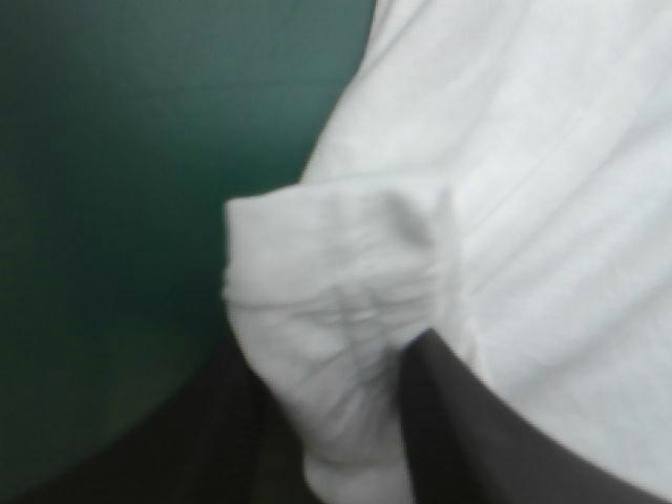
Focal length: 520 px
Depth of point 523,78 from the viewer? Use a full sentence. The camera is separated from point 523,78 by 0.13 meters.
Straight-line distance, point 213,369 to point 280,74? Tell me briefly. Straight-line distance, point 213,369 to point 280,74: 0.06 meters.
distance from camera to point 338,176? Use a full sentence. From where the picture was taken, point 338,176 is about 0.11 meters away.
